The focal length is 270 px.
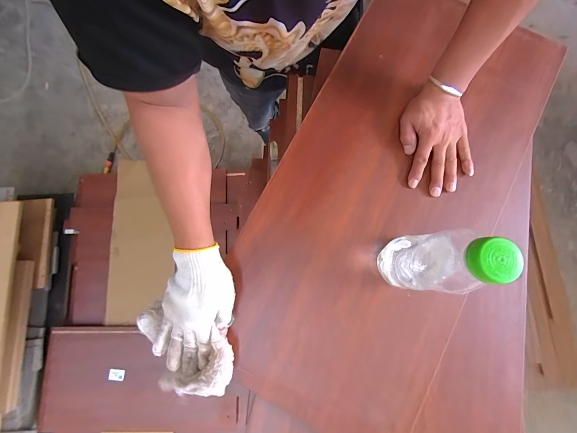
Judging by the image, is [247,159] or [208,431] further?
[247,159]

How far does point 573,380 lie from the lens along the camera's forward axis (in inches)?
40.82

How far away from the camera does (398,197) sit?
465 mm

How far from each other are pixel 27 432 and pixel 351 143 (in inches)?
62.23

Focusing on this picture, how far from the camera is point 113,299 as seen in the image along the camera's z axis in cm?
113.7

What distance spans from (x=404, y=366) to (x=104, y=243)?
4.507ft

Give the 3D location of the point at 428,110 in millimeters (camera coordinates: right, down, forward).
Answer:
(229, -172, 443)

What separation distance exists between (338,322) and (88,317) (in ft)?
4.080

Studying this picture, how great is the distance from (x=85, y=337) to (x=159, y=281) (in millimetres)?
346

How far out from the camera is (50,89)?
1.543 meters

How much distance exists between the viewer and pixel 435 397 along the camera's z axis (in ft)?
1.379

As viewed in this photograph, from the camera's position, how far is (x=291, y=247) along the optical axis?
0.451 metres

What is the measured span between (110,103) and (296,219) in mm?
1470

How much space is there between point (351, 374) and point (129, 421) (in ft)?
4.114

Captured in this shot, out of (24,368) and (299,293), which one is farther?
(24,368)

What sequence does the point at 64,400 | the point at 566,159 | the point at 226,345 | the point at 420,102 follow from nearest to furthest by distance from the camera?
the point at 226,345 → the point at 420,102 → the point at 64,400 → the point at 566,159

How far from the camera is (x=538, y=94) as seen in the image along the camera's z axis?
0.478 metres

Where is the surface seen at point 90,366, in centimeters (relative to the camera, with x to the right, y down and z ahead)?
(-80.7, 61.1, 113.7)

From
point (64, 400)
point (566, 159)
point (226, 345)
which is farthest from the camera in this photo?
point (566, 159)

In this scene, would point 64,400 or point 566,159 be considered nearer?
point 64,400

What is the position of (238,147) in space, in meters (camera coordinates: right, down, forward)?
(-0.261, -0.364, 1.451)

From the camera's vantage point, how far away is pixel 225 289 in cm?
39.7

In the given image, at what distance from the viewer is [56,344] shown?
1104mm
